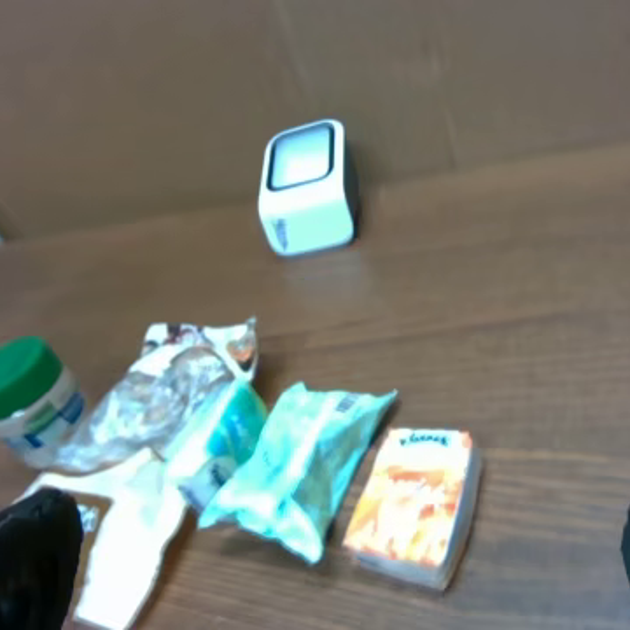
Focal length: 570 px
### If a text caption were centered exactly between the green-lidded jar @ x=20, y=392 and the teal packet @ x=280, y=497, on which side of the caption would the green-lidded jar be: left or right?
left

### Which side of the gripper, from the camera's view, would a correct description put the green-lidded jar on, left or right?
left

